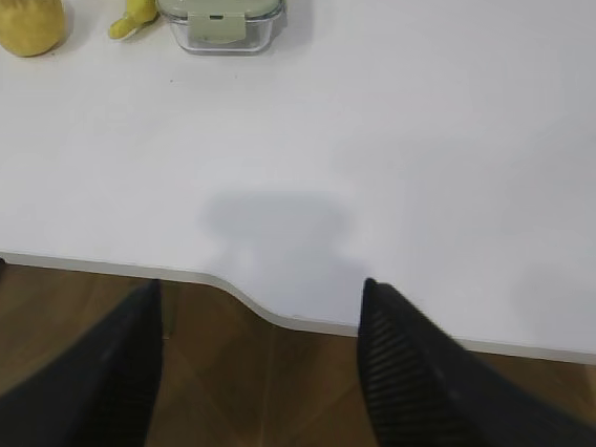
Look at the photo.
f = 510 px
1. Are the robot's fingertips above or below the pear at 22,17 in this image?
The robot's fingertips appear below the pear at 22,17 in the image.
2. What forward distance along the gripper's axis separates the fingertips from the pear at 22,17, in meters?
I'd say 0.360 m.
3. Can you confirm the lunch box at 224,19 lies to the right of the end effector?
No.
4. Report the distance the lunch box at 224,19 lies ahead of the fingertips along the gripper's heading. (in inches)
13.5 in forward.
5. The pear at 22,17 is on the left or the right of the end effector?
Left!
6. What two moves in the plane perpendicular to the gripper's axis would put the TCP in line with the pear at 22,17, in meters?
It's 0.187 m left and 0.042 m up.
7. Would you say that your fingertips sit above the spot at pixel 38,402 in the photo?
Yes.
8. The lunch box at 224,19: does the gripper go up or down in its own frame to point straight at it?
Move up.
